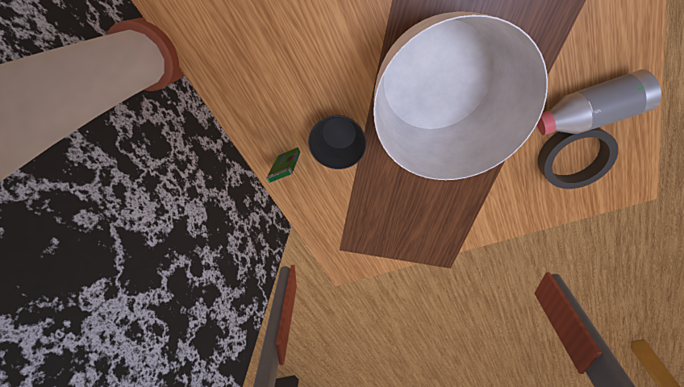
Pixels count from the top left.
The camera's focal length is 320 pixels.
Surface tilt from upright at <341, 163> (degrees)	19°
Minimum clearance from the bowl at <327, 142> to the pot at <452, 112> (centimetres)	3 centimetres
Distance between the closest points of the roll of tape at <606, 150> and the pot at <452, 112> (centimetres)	12 centimetres
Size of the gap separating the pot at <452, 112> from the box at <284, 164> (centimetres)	14 centimetres
